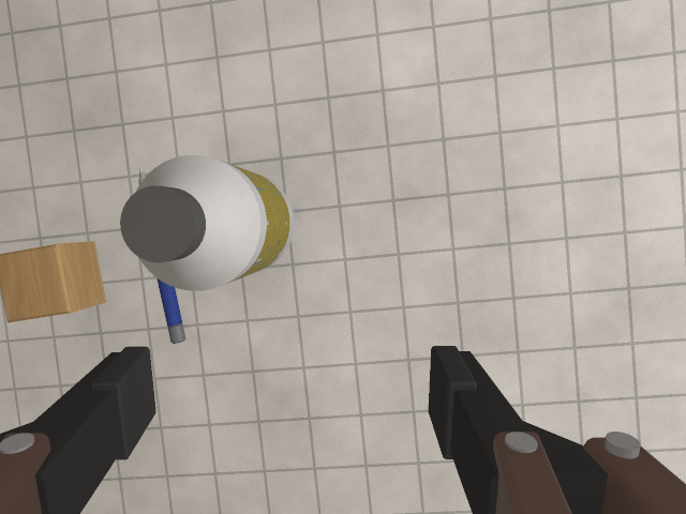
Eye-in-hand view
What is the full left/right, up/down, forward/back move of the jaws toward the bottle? The move is 4.4 cm left, 1.5 cm up and 10.5 cm forward.
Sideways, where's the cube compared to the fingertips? Just about 15.5 cm left.
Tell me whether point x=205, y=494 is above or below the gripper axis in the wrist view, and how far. Roughly 18.3 cm down.
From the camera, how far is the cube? 29.9 cm.
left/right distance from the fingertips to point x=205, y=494 About 7.6 cm left.
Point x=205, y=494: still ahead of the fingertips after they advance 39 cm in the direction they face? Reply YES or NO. NO
